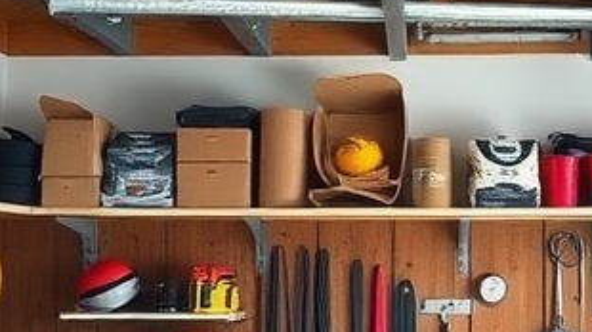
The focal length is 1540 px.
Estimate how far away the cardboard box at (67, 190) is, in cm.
538.3
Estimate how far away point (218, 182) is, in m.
5.43
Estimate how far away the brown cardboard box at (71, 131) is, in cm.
540.2
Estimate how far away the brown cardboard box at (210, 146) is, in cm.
544.1
